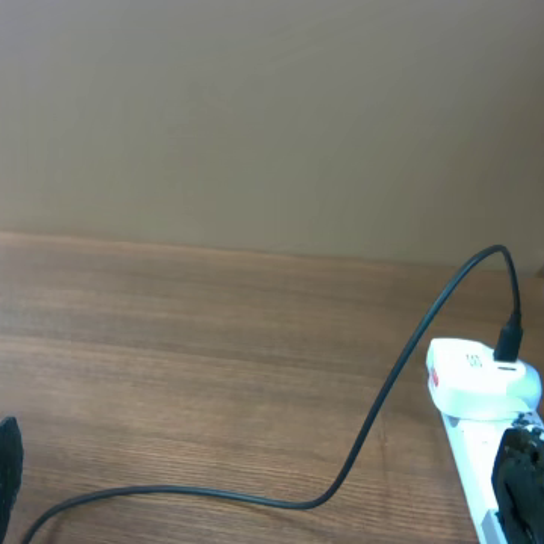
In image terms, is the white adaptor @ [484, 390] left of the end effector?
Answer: nope
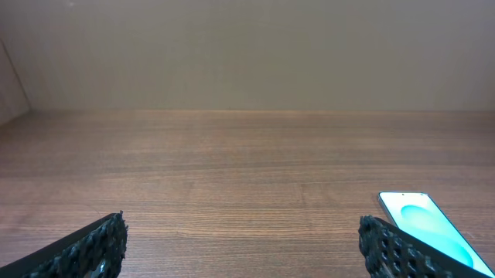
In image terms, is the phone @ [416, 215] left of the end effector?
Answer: nope
